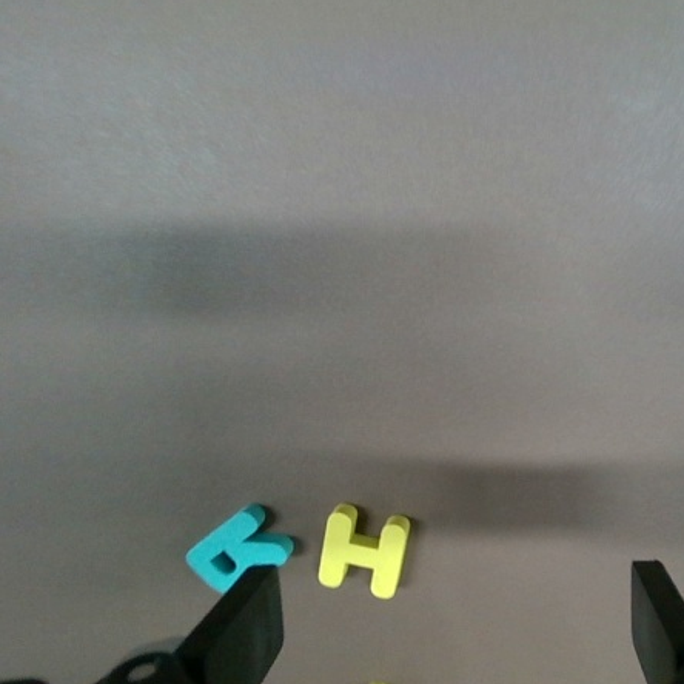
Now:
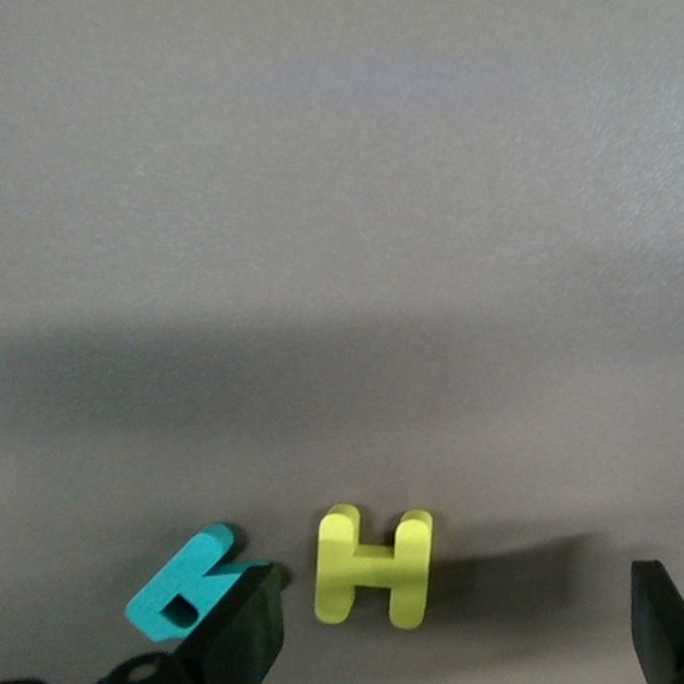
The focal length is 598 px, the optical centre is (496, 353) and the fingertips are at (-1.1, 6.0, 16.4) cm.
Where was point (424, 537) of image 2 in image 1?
[401, 538]
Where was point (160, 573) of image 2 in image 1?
[212, 534]
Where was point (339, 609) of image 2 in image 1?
[336, 578]
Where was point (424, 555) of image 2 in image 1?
[399, 550]
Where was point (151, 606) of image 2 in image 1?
[205, 555]
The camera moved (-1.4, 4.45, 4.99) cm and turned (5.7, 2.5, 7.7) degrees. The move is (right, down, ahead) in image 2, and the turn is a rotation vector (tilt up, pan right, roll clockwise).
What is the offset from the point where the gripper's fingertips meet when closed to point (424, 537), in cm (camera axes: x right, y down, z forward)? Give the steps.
Same point in image 1: (401, 538)
Lens distortion: small
With the camera's turn undone = (401, 538) rotated by (-5.7, -2.5, -7.7) degrees = (401, 621)
Parallax in y = 621 - 537 = 84 px
Pixels from centre = 621 - 353 = 268 px
Depth = (focal length × move down - pixels from centre × move ahead) / parallax = (598 × 4.45 - 268 × 4.99) / 84 = (2661.1 - 1337.32) / 84 = 1323.78 / 84 = 15.8 cm
Right of the camera = (x - centre x) × depth / focal length = (424 - 496) × 15.8 / 598 = -1.9 cm
Down from the camera = (y - centre y) × depth / focal length = (537 - 353) × 15.8 / 598 = 4.9 cm
From the fingertips = (right, down, depth) - fingertips = (-1.9, 4.9, 15.8) - (-1.1, 6.0, 16.4) = (-0.8, -1.1, -0.6) cm
Between the fingers? maybe
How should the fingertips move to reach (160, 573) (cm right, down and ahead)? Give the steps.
Same point in image 1: (212, 534)
Lens distortion: small
With the camera's turn undone = (212, 534) rotated by (-5.7, -2.5, -7.7) degrees = (200, 647)
Parallax in y = 647 - 573 = 74 px
Pixels from centre = 647 - 353 = 294 px
Depth = (focal length × move down - pixels from centre × move ahead) / parallax = (598 × 4.45 - 294 × 4.99) / 74 = (2661.1 - 1467.06) / 74 = 1194.04 / 74 = 16.1 cm
Right of the camera = (x - centre x) × depth / focal length = (160 - 496) × 16.1 / 598 = -9.0 cm
Down from the camera = (y - centre y) × depth / focal length = (573 - 353) × 16.1 / 598 = 5.9 cm
From the fingertips = (right, down, depth) - fingertips = (-9.0, 5.9, 16.1) - (-1.1, 6.0, 16.4) = (-7.9, -0.1, -0.3) cm
Between the fingers? no
